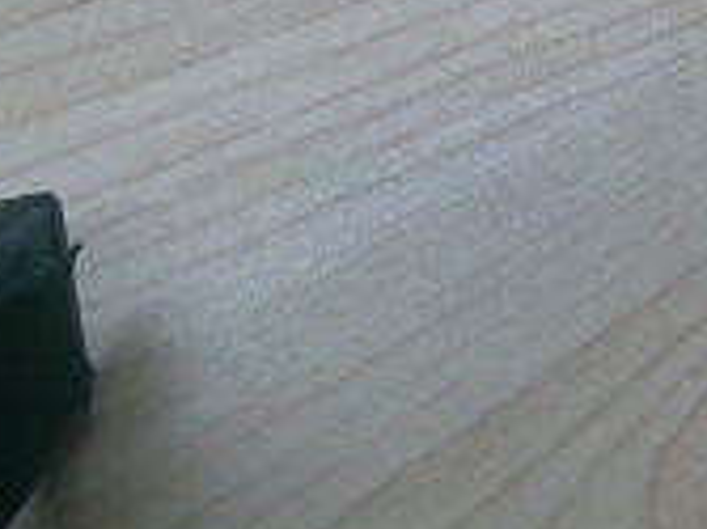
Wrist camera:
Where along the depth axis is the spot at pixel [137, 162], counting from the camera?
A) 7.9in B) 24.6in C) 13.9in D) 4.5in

D

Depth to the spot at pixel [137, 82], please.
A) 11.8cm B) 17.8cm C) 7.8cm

A

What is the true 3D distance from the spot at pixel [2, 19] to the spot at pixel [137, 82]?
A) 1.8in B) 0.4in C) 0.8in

C

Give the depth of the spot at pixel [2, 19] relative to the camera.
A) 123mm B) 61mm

A

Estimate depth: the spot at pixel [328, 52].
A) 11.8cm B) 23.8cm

A

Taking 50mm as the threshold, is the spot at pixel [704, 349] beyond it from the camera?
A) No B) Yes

B

